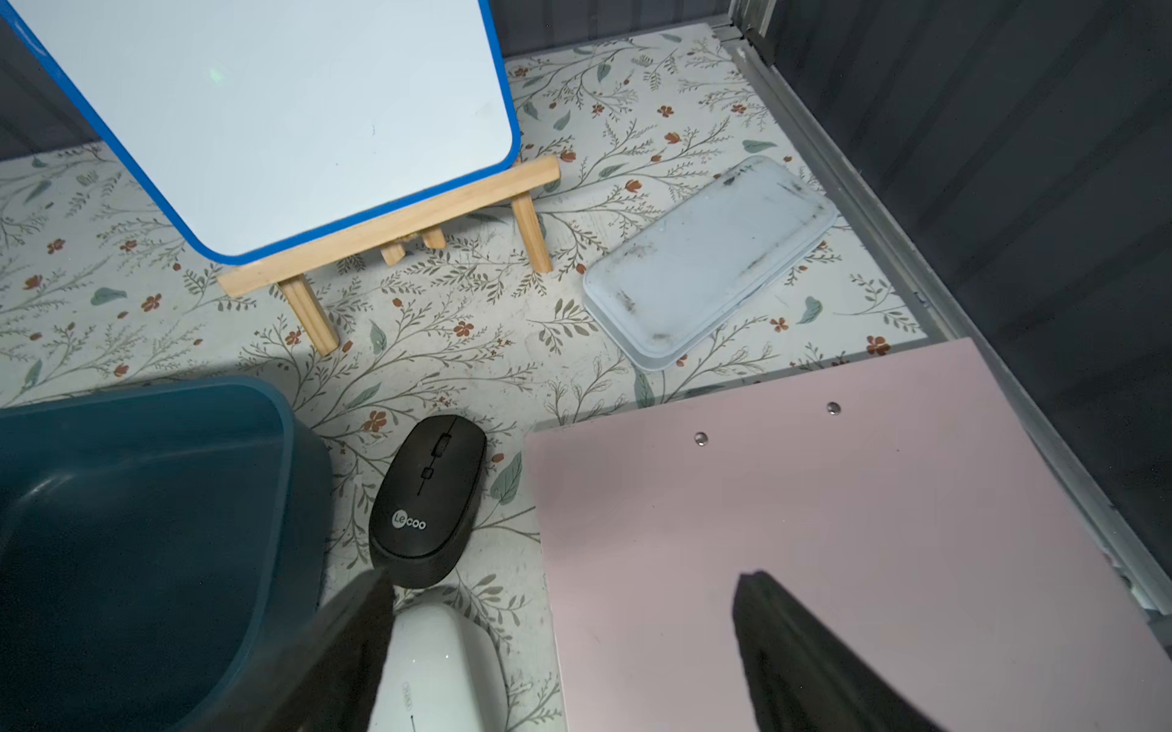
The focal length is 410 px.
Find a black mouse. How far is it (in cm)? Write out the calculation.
Location: (429, 491)
Edges: (381, 485), (474, 516)
Size in pixels = sqrt((474 - 381)^2 + (516 - 485)^2) = 98 px
Actual size ≈ 6.0 cm
Distance from the camera = focal length * actual size / size in pixels = 410 * 6.0 / 98 = 25.1 cm
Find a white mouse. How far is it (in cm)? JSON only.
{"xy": [441, 687], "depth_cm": 20.2}
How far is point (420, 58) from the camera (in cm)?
22.7
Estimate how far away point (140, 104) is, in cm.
20.1
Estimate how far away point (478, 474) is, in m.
0.260
